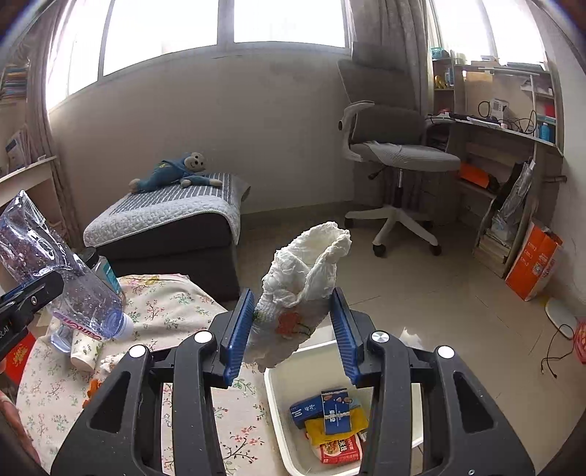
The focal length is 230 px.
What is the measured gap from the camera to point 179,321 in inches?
14.75

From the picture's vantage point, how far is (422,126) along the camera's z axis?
1.048 meters

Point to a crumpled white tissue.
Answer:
(304, 278)

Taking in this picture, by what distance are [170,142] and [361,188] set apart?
1.161 m

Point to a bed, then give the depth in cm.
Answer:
[172, 216], 58.3 cm

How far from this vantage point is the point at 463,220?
1.284 meters

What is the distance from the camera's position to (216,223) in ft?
2.041

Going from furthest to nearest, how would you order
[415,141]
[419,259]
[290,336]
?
1. [415,141]
2. [419,259]
3. [290,336]

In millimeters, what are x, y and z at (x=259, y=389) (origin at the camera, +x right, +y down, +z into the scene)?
(-50, 225, 285)

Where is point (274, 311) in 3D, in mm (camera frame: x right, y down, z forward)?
(-9, 36, 109)

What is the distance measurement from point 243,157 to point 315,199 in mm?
506

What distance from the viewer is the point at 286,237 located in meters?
1.212

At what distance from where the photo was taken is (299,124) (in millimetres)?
1145

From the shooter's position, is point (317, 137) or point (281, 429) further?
point (317, 137)

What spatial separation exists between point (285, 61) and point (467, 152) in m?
1.244

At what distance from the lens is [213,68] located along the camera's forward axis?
2.884ft

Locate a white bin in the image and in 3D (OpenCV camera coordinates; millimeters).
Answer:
(278, 414), at (-19, 234, 237)

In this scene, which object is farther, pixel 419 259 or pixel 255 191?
pixel 255 191

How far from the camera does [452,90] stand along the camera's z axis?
998 millimetres

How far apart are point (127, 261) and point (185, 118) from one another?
0.797 metres

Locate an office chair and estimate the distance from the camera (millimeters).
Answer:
(396,154), 755 millimeters
